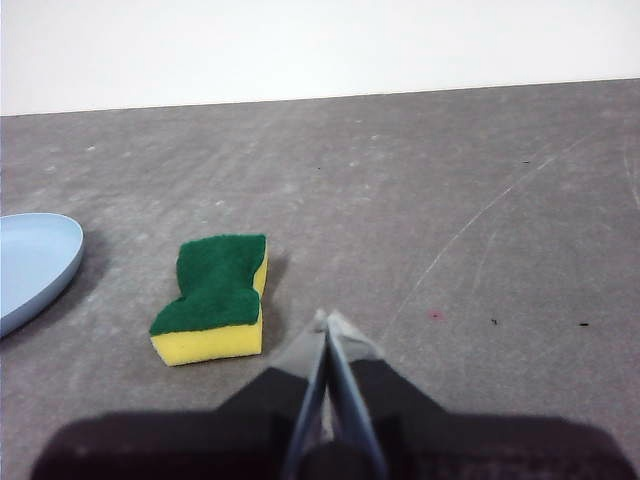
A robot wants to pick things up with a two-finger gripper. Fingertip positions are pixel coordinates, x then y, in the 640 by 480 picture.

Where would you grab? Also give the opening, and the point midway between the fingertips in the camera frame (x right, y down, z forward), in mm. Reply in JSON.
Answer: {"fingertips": [[171, 294], [277, 306]], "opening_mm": 86, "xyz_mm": [-76, 44, 325]}

